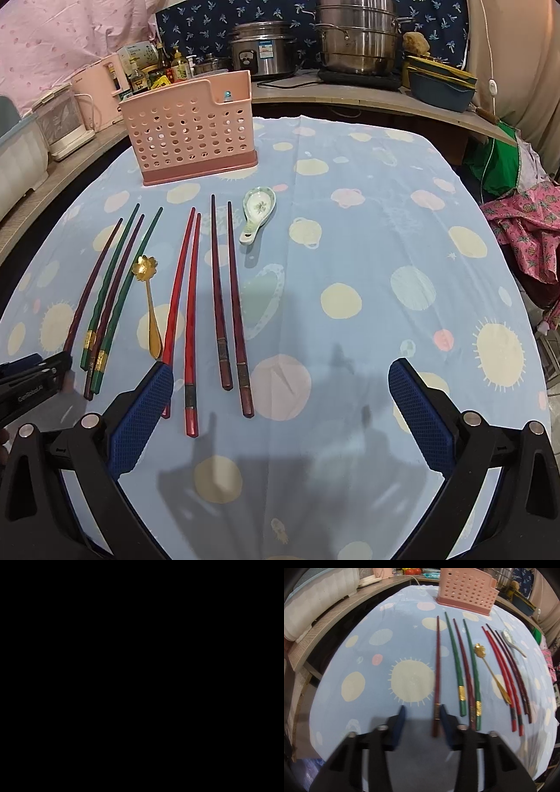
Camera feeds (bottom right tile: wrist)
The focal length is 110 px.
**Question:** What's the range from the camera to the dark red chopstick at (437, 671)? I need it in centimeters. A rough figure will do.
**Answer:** 15

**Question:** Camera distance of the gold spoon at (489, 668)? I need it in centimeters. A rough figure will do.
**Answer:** 16

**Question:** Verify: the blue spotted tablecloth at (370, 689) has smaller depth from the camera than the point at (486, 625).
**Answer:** yes

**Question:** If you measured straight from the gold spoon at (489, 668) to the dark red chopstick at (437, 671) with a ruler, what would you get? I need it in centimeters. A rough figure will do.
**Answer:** 10

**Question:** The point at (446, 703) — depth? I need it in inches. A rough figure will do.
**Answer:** 5

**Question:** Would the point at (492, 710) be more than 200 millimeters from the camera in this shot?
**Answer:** no

